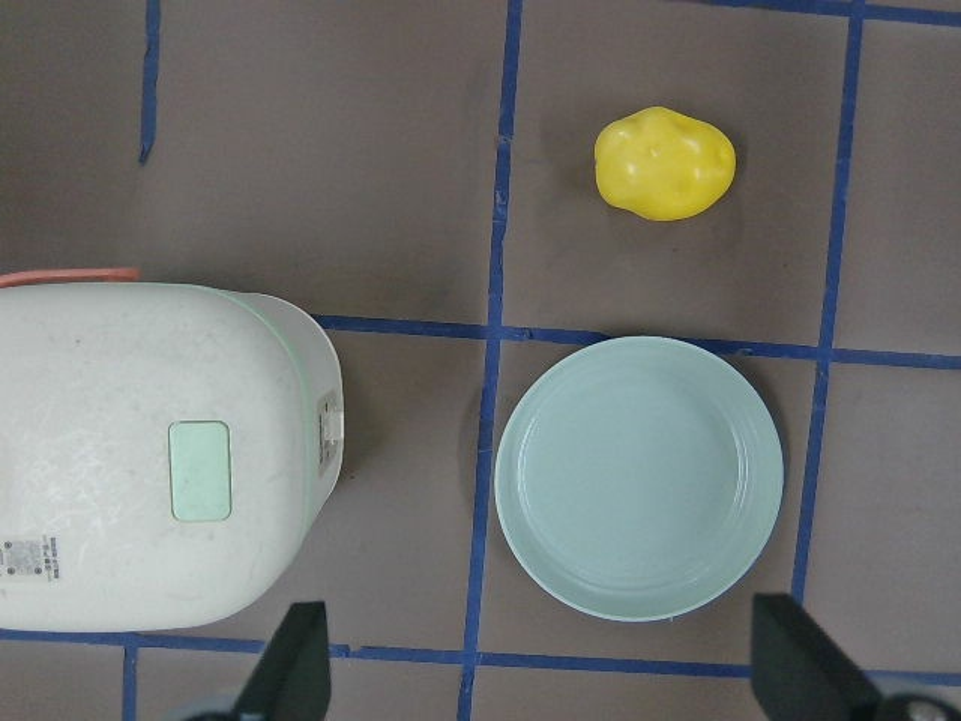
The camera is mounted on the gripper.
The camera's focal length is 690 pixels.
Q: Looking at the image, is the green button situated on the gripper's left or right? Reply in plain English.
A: Left for the green button.
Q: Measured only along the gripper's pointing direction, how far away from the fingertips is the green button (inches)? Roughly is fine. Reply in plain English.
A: The green button: 6 inches.
